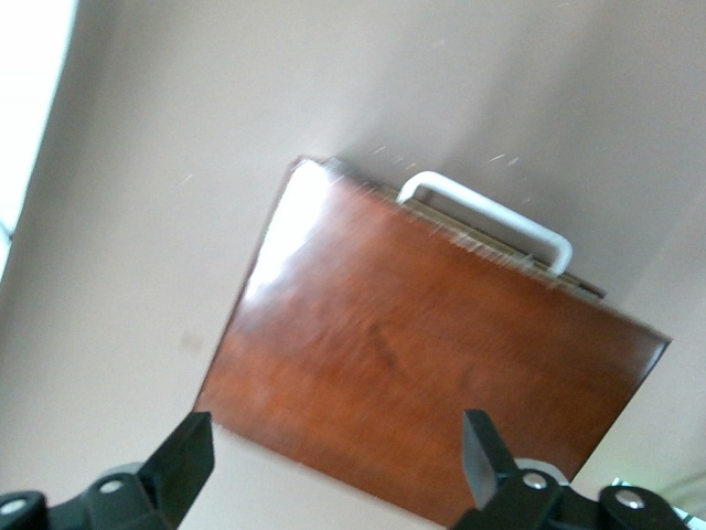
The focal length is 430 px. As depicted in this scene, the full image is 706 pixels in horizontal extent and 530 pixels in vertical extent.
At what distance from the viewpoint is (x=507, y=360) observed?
0.358 meters

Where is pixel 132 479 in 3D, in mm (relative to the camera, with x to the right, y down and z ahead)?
(-58, 55, 110)

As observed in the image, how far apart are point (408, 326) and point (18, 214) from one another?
56.1 cm

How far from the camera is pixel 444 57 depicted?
49.6 centimetres

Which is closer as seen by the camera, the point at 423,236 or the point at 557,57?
the point at 423,236

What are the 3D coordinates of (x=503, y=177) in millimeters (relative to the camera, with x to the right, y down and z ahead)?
(181, -114, 524)

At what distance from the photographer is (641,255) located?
535 mm

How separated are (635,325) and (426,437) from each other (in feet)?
0.649

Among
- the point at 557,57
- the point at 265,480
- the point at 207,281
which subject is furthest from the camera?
the point at 265,480

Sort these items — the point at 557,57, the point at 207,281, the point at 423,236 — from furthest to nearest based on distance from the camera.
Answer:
1. the point at 207,281
2. the point at 557,57
3. the point at 423,236

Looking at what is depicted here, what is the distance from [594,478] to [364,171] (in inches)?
21.54

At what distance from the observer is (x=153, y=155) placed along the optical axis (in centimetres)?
54.6

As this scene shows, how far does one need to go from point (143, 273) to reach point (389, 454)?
0.412m

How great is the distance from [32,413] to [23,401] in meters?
0.023

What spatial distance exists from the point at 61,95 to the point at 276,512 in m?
0.661

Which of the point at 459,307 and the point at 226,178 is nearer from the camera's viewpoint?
the point at 459,307

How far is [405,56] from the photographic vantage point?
1.637 feet

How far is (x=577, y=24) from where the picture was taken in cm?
47.8

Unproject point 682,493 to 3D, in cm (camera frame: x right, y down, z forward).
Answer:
(46.8, 32.1, 61.1)

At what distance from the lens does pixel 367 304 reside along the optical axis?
35.5 cm

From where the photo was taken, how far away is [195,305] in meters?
0.591

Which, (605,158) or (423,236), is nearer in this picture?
(423,236)

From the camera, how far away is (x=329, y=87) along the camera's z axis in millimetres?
512
